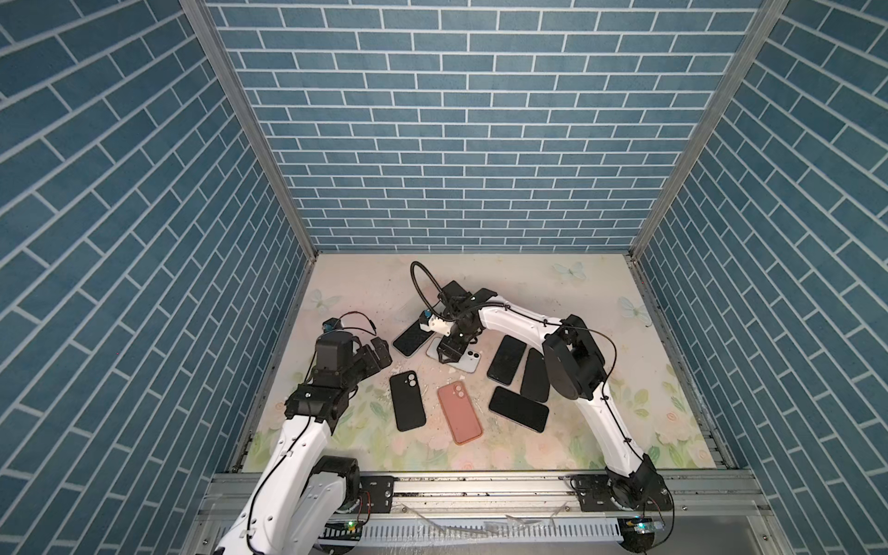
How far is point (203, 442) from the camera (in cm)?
74.5
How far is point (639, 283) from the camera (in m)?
1.190
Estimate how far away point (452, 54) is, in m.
0.776
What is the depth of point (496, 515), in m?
0.735
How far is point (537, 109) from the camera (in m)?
0.885
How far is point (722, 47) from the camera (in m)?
0.784
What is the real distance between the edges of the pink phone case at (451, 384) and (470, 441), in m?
0.148
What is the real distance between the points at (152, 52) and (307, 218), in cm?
57.0
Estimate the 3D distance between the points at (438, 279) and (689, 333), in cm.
77.6
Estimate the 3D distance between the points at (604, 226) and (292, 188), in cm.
103.4
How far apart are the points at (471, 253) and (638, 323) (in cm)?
59.6
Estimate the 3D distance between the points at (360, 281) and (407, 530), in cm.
73.2
